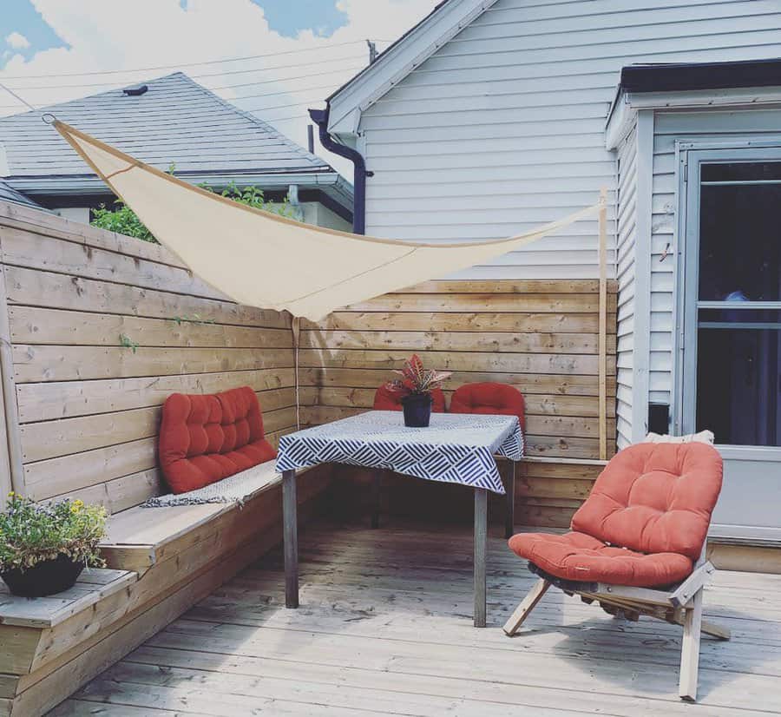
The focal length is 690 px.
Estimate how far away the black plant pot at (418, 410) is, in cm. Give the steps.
Endpoints: (417, 393), (417, 428)
Actual size ≈ 18.6 cm
Size in pixels = 428 − 393 = 35 px
Distance from the camera = focal length × actual size / size in pixels = 690 × 18.6 / 35 = 366.7 cm
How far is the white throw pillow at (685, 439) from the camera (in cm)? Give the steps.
Endpoints: (645, 436), (714, 437)
Actual size ≈ 31.8 cm
Size in pixels = √((714 − 645)² + (437 − 436)²) = 69 px
Distance from the camera = focal length × actual size / size in pixels = 690 × 31.8 / 69 = 318.0 cm
